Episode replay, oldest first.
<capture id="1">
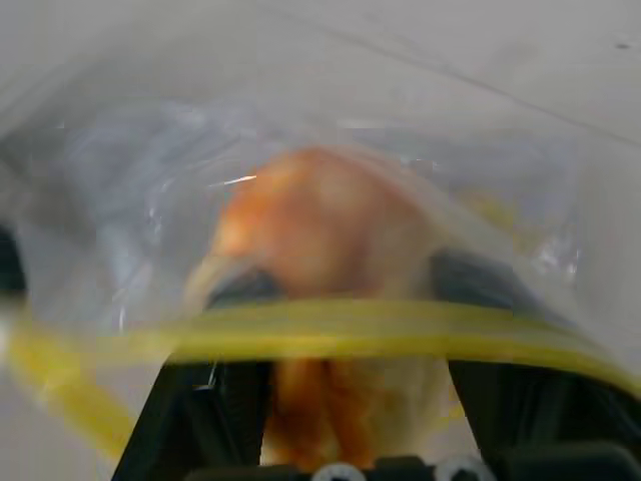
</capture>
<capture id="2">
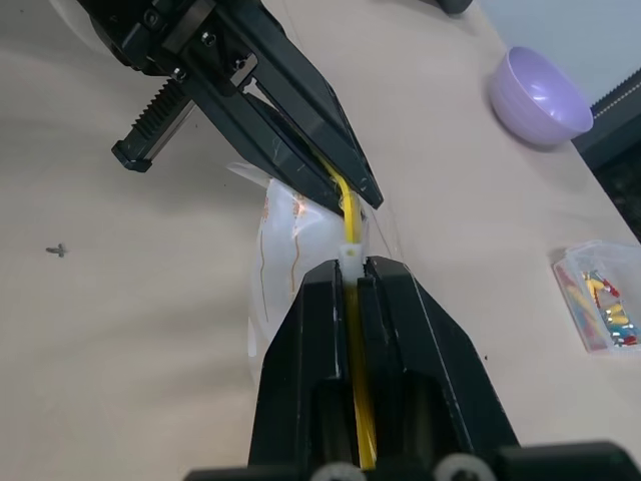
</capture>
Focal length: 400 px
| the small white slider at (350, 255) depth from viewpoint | 9.3 centimetres |
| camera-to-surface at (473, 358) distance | 6.4 centimetres |
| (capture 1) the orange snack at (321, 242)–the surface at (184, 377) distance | 4.5 centimetres |
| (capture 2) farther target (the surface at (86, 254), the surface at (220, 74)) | The surface at (86, 254) |
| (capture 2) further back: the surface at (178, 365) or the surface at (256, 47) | The surface at (178, 365) |
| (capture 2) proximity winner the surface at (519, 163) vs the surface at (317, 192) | The surface at (317, 192) |
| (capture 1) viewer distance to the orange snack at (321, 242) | 9.7 centimetres |
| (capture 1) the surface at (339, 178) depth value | 10.7 centimetres |
